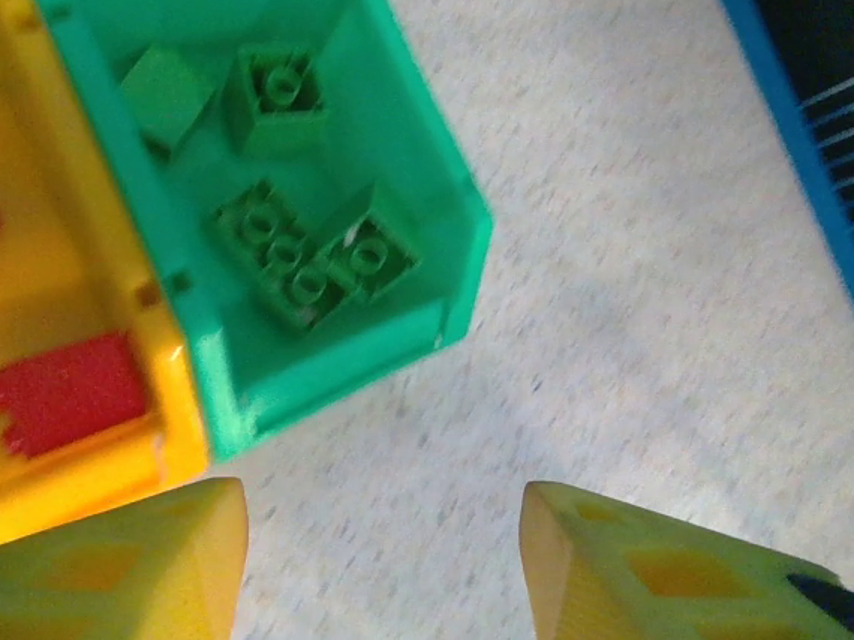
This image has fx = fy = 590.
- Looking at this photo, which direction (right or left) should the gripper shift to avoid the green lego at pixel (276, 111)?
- Right.
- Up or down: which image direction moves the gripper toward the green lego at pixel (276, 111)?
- Up.
